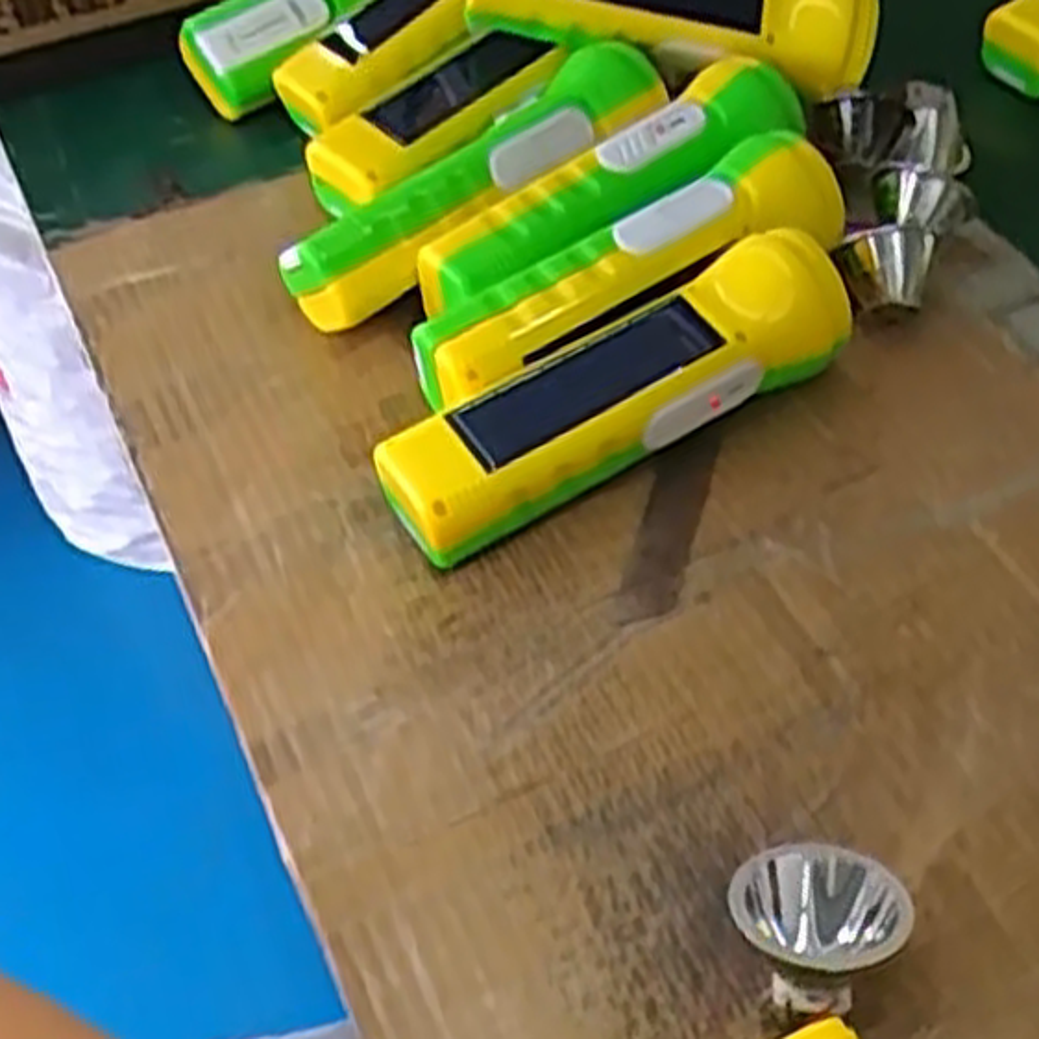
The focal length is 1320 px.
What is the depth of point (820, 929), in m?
0.32
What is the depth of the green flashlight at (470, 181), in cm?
51.3
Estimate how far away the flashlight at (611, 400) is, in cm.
44.3
